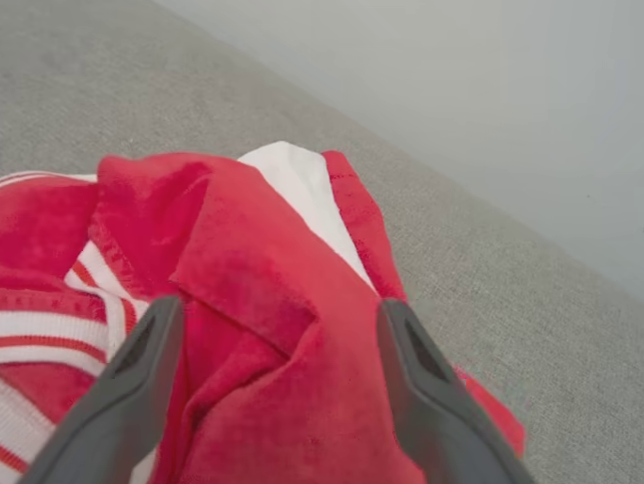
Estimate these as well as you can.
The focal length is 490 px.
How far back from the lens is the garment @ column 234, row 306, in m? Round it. I'd estimate 0.12 meters.
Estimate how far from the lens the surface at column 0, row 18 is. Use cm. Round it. Somewhere near 32 centimeters.
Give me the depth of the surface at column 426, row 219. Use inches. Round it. Roughly 13 inches from the viewpoint.
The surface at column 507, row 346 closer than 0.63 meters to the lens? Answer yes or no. Yes
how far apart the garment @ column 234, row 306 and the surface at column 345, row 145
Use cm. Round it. They're about 25 centimeters apart.
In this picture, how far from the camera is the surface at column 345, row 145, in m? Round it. 0.35 meters or so.
